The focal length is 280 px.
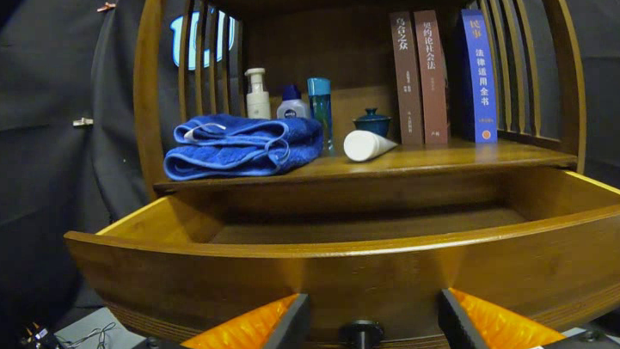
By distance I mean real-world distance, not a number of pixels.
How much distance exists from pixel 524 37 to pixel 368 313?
0.457 meters

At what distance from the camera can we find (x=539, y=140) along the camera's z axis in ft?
0.987

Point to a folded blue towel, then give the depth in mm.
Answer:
[242, 147], 314 mm

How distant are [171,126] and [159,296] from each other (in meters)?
1.039

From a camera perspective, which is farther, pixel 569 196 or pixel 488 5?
pixel 488 5

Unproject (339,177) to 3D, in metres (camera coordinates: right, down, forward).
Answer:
(0.029, 0.003, 0.280)

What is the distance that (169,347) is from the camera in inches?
2.79

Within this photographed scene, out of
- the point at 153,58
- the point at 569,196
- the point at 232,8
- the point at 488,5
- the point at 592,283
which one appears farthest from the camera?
the point at 232,8

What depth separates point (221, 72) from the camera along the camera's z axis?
1.740 ft

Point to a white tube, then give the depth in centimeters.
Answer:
(367,144), 31.2 centimeters

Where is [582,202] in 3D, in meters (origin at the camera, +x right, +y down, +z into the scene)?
(0.276, 0.032, 0.187)

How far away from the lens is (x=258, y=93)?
19.94 inches

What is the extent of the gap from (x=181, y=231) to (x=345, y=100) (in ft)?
1.478

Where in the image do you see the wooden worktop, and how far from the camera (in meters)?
(503, 157), 0.261 meters

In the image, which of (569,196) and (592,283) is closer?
(592,283)

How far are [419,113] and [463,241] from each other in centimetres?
35.8

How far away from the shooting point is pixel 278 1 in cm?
50.3

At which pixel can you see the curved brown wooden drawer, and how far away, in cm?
[374, 274], 13.1 cm

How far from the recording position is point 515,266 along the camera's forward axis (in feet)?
0.379

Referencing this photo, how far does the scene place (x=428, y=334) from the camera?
0.437ft

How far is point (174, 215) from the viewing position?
1.114 feet
